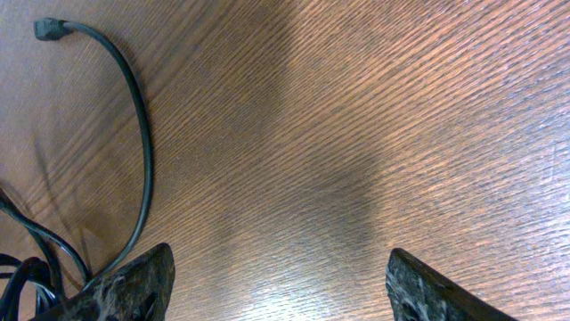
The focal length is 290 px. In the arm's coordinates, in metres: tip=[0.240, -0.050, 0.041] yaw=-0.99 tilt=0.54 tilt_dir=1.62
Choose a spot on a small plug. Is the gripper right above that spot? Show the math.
Small plug: pixel (50, 30)
Going straight down, the gripper lands at: (332, 215)
Offset right in the picture ≈ -0.231 m
Offset up in the picture ≈ 0.112 m
Picture right, in the arm's axes = (cos(yaw), sin(yaw)) = (cos(-0.99), sin(-0.99)) = (0.549, -0.836)
Picture up, in the arm's axes = (-sin(yaw), cos(yaw)) = (0.836, 0.549)
Move = offset right × picture right + offset up × picture up = -0.231 × (0.549, -0.836) + 0.112 × (0.836, 0.549) = (-0.033, 0.255) m
Target = tip + move = (0.240, -0.050) + (-0.033, 0.255) = (0.207, 0.205) m
Length of the move = √((-0.033)² + 0.255²) = 0.257 m
Lined up (within 0.02 m)? 0.257 ≥ 0.02, so no
